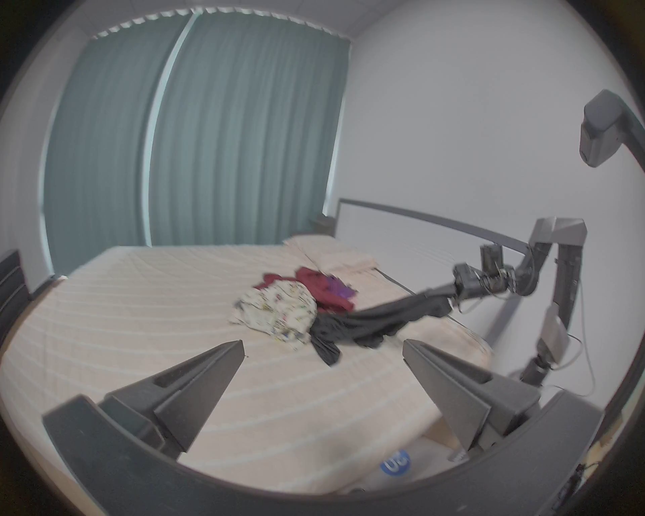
The surface at (241, 203) is less than 3 meters from camera, true?
[1] Yes
[2] No
=> 1
The surface at (413, 166) is less than 1.7 meters from camera, true?
[1] No
[2] Yes
=> 2
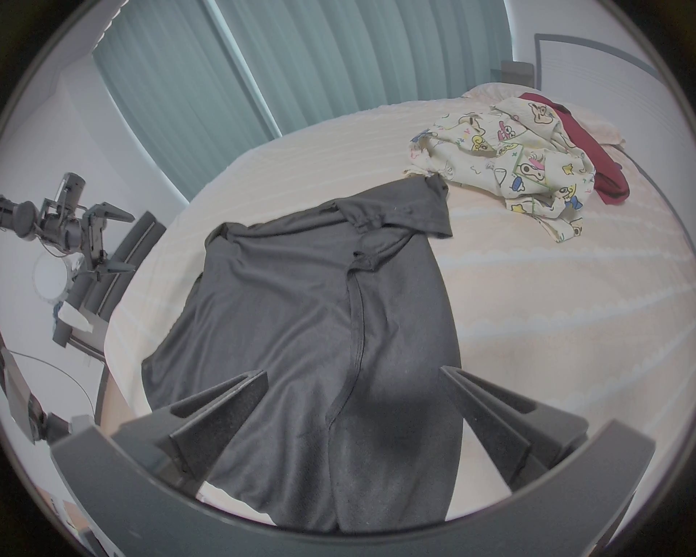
The surface at (462, 375) is less than 0.2 meters from camera, true?
[1] Yes
[2] No
=> 1
The surface at (286, 123) is less than 0.57 meters from camera, true?
[1] Yes
[2] No
=> 2
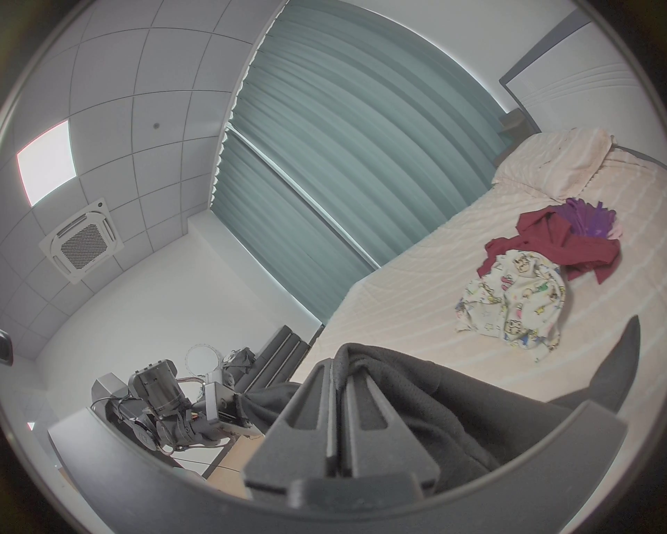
The surface at (305, 128) is less than 1 meter from camera, true?
[1] No
[2] Yes
=> 1
The surface at (276, 363) is less than 4 meters from camera, true?
[1] No
[2] Yes
=> 2
